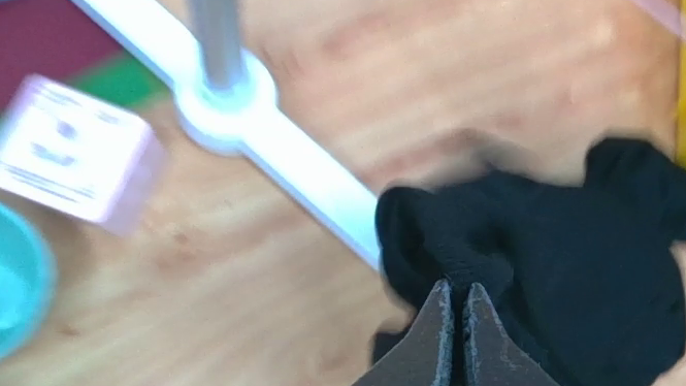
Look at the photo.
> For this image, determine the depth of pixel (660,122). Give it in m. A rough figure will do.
0.47 m
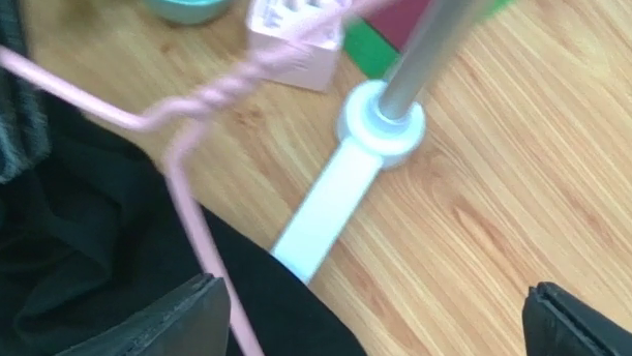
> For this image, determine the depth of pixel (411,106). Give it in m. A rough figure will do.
0.43 m
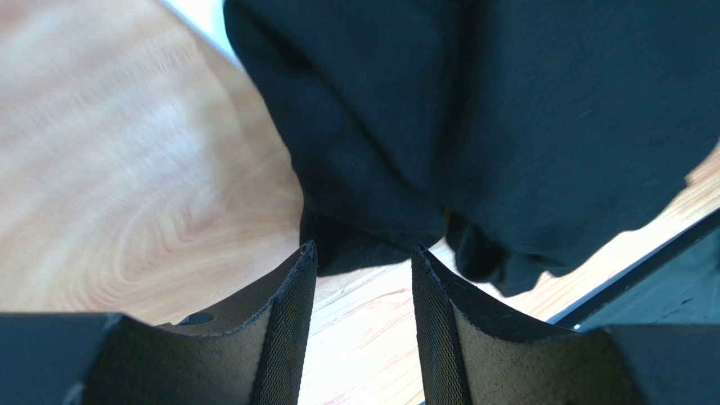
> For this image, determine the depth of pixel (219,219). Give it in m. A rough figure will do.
0.15 m
